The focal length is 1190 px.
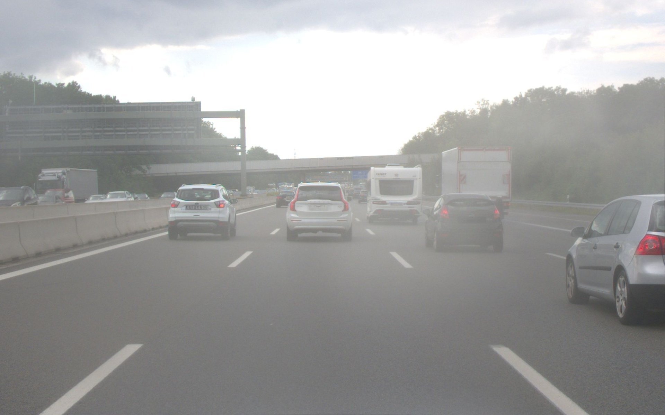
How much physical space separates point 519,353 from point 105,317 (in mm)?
5444

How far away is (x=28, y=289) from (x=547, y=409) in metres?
11.3

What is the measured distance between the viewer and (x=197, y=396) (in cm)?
882

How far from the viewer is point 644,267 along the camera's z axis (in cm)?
1184

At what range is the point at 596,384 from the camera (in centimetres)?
923

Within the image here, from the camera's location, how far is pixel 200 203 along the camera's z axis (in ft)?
110

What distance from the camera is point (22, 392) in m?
8.70

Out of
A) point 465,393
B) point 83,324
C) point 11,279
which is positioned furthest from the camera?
point 11,279

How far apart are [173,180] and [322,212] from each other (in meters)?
4.35

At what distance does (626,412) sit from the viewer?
802 cm

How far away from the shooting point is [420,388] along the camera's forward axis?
9.08 m

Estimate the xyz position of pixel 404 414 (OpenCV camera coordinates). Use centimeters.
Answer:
(50, 142, 803)

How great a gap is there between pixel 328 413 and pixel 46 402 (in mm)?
2075

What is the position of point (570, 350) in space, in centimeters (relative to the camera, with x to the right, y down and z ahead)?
(229, 139, 1130)

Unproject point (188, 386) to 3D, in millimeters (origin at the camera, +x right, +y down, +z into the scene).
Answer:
(-1090, 1399, 9129)

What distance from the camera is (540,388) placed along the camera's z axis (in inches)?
361

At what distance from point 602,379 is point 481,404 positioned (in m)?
1.66

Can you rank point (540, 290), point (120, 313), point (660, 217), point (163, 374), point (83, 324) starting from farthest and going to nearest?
point (540, 290) → point (120, 313) → point (83, 324) → point (660, 217) → point (163, 374)

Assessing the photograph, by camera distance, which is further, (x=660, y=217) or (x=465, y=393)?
(x=660, y=217)

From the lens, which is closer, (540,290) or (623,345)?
(623,345)

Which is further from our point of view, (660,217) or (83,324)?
(83,324)

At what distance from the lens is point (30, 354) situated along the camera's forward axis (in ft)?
35.3

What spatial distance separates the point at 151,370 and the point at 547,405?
3.42m
